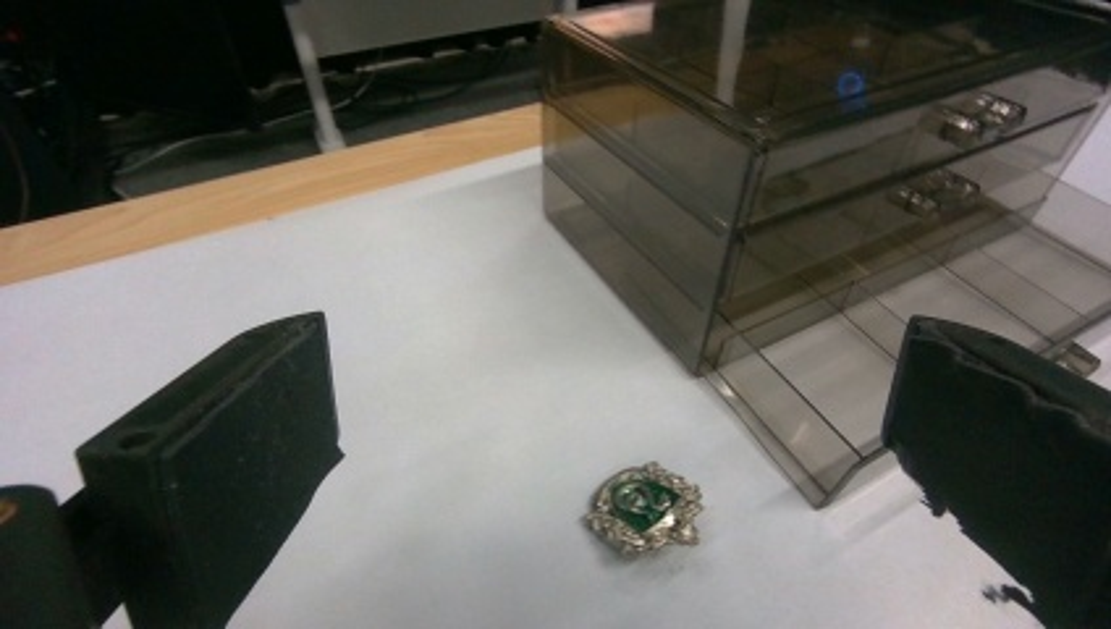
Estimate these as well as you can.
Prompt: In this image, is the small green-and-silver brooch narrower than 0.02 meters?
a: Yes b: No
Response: b

